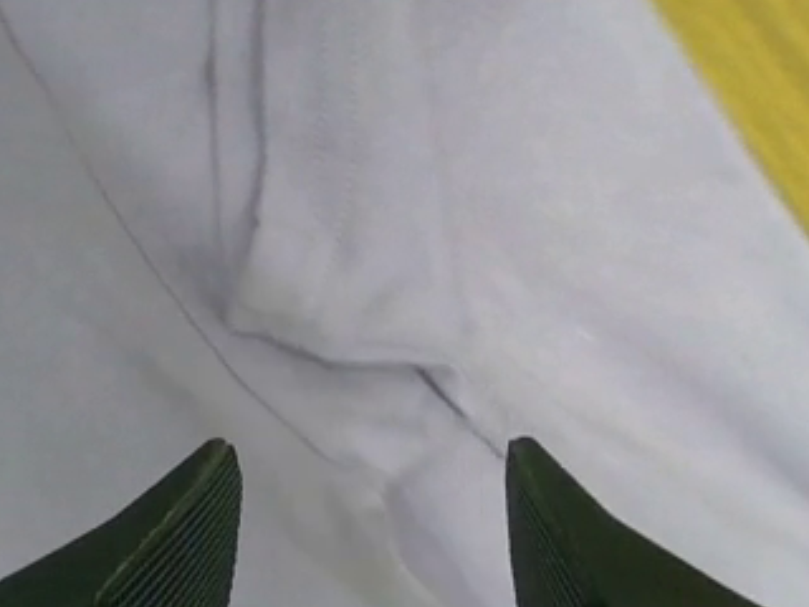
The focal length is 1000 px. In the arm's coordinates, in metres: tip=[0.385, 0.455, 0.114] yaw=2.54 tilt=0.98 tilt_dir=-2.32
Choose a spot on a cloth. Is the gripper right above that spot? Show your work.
Cloth: pixel (92, 97)
Spot straight below the gripper: (307, 450)
Error right in the picture ≈ -0.049 m
Error up in the picture ≈ 0.080 m
Picture right, in the arm's axes = (cos(yaw), sin(yaw)) = (cos(2.54), sin(2.54)) = (-0.824, 0.566)
Picture up, in the arm's axes = (-sin(yaw), cos(yaw)) = (-0.566, -0.824)
Move = error right * picture right + error up * picture up = -0.049 * (-0.824, 0.566) + 0.080 * (-0.566, -0.824) = (-0.005, -0.094) m
New position = tip + move = (0.385, 0.455) + (-0.005, -0.094) = (0.380, 0.361) m
Length of the move = sqrt((-0.005)^2 + (-0.094)^2) = 0.094 m
Lined up (within 0.02 m)? 0.094 >= 0.02, so no
